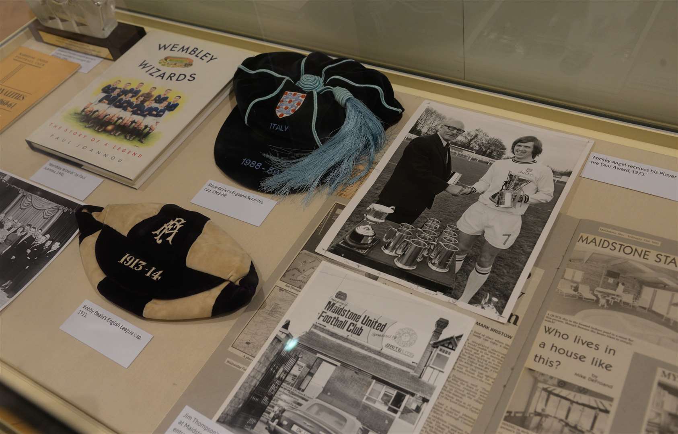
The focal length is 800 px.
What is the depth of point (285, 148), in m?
0.881
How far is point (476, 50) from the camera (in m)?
0.889
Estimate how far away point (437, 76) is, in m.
0.942
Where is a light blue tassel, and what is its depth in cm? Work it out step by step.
Position in the image: (331, 154)
Endpoints: (276, 194), (377, 118)
Apparent span = √((377 - 276)² + (194 - 118)²) = 126 px
True span ≈ 13.7 cm
Distance = focal length · true span / apparent span = 800 · 13.7 / 126 = 87.0 cm
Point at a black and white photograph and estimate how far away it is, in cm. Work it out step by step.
Position in the image: (458, 206)
Endpoints: (334, 259), (590, 146)
Apparent span = √((590 - 334)² + (259 - 146)²) = 280 px
True span ≈ 28.3 cm
Distance = focal length · true span / apparent span = 800 · 28.3 / 280 = 80.9 cm
